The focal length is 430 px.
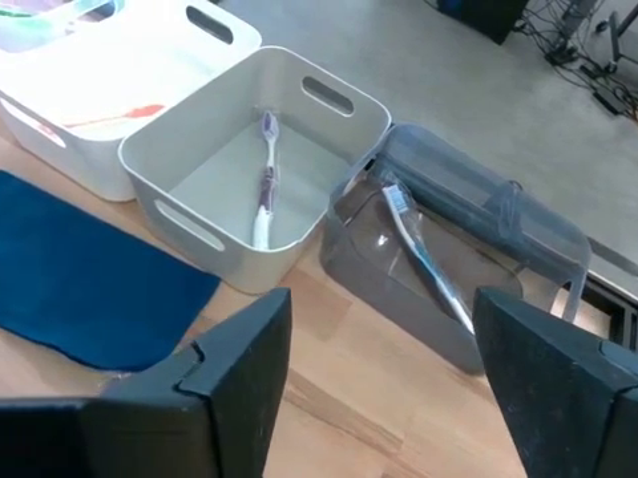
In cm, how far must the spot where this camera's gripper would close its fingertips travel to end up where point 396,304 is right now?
23.1

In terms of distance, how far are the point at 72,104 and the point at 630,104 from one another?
291.4cm

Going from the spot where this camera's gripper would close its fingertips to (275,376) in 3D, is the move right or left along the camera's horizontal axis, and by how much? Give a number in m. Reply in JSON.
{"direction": "left", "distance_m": 0.028}

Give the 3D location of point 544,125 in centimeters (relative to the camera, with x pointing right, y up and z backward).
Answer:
(116.0, 58.5, -213.5)

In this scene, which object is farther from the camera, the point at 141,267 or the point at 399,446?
the point at 141,267

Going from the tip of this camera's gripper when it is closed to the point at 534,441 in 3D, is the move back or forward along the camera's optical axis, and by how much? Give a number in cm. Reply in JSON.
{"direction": "back", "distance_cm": 3.1}

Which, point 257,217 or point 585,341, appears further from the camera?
point 257,217

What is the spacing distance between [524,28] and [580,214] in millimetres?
1414

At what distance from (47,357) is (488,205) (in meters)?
0.36

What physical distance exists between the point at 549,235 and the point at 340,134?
0.21 m

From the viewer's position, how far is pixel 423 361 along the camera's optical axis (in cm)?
34.3

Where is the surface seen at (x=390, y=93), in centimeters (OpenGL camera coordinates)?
(33.7, 68.5, -201.5)

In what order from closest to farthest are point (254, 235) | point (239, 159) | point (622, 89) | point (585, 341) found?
1. point (585, 341)
2. point (254, 235)
3. point (239, 159)
4. point (622, 89)

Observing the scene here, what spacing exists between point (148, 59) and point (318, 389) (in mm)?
372

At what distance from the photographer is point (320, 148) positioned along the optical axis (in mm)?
444

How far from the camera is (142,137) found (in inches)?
12.48

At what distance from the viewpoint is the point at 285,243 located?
14.73 inches

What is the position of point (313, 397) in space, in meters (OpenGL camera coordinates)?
(-0.004, -0.114, -0.312)

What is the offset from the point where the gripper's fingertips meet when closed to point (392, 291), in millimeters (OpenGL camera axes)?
(37, -22, -216)

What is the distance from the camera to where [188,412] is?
55mm

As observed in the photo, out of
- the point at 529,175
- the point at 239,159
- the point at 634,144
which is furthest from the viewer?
the point at 634,144

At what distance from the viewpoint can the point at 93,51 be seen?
408 millimetres

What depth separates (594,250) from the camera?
67.33 inches

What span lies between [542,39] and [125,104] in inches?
112.75

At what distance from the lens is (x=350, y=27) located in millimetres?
2251

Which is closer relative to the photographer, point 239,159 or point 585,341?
point 585,341

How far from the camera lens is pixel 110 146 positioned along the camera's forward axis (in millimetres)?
307
